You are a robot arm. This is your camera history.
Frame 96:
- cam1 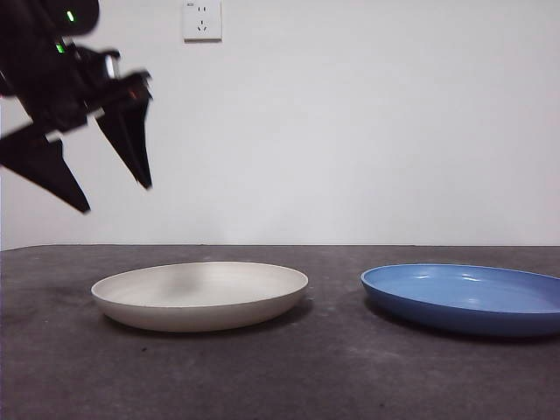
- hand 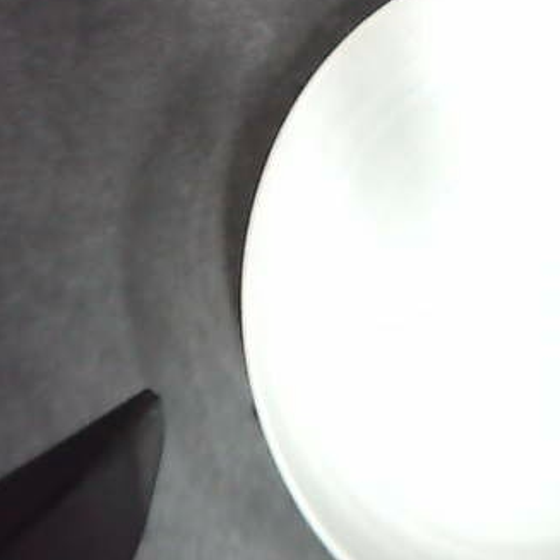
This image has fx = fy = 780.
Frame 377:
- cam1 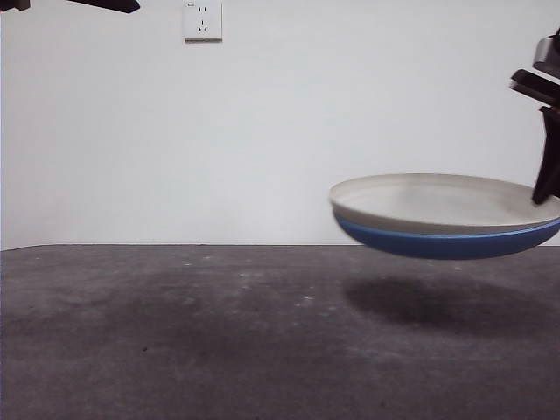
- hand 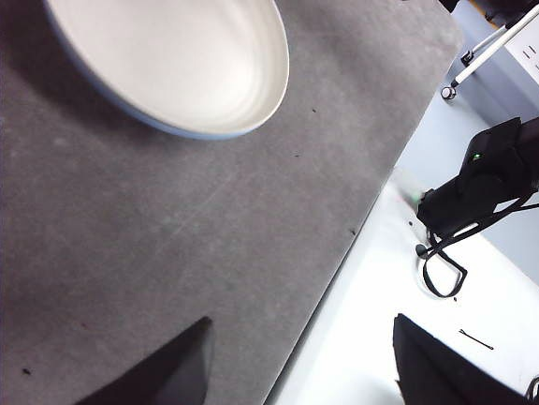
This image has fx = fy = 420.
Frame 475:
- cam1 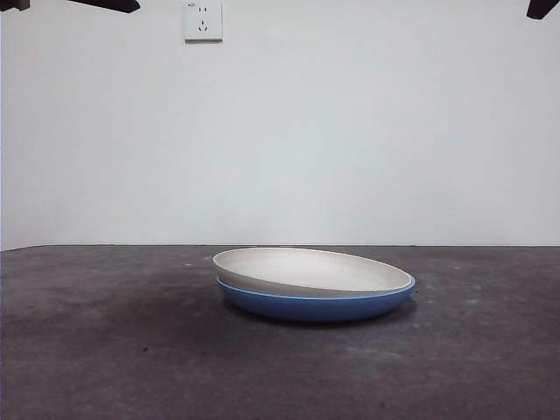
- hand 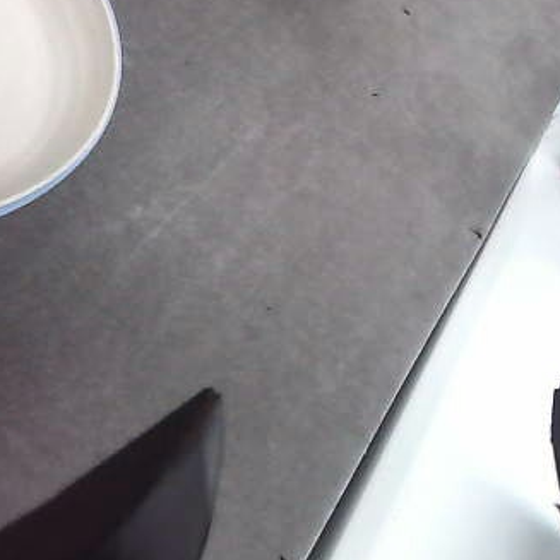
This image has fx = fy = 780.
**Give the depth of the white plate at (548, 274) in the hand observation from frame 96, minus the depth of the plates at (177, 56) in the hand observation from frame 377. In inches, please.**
-5.9

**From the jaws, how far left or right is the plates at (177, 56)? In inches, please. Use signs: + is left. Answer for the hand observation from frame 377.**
4.7

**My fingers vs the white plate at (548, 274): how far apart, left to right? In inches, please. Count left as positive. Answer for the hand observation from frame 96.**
-2.0

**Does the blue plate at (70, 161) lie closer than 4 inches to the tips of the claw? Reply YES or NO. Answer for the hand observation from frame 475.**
NO

